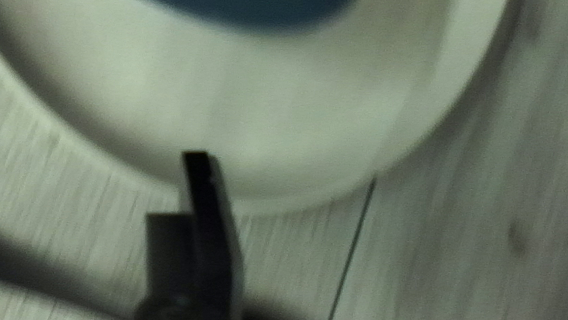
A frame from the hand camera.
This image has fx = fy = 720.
Please report the distance between the lens and pixel (x=101, y=29). Answer in a sentence. Pixel (x=101, y=29) sits about 23.9 cm away.
please estimate depth for pixel (x=397, y=231)
Tell me briefly. 33.3 cm or so.
How much distance lies between pixel (x=441, y=7) and pixel (x=397, y=231), point to point? Tell me briefly. Approximately 9.7 cm.
Check whether the distance from the camera to pixel (x=338, y=99) is below 70 cm. Yes or no? Yes.
